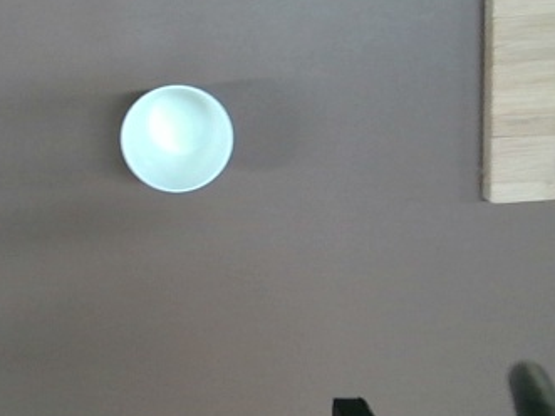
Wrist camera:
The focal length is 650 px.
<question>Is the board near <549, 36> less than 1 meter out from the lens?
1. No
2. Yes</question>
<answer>2</answer>
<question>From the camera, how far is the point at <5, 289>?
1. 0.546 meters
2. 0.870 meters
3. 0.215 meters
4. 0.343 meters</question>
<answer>1</answer>
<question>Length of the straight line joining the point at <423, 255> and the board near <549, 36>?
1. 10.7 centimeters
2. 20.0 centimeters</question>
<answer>2</answer>
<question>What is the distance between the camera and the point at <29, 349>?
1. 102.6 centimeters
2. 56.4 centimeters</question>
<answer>2</answer>
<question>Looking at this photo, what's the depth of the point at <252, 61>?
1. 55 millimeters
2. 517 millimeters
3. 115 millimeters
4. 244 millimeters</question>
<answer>2</answer>
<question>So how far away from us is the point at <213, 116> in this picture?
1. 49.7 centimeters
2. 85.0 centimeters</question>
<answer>1</answer>
